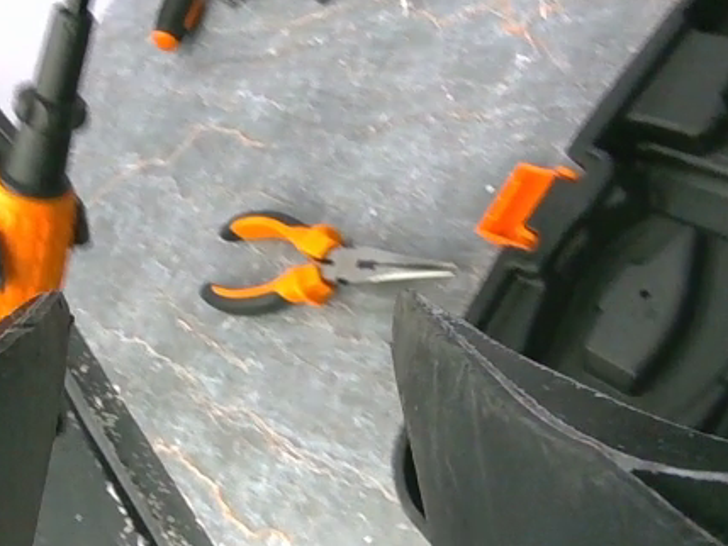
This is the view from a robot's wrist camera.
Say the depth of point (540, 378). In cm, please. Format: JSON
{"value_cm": 10.3}
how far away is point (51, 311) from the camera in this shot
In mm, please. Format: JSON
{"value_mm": 125}
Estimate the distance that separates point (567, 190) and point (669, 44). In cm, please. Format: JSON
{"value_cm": 6.5}
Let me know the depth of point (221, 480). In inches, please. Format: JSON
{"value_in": 14.8}
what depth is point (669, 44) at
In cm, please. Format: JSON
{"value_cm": 28.5}
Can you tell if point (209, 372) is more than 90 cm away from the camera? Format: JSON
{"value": false}
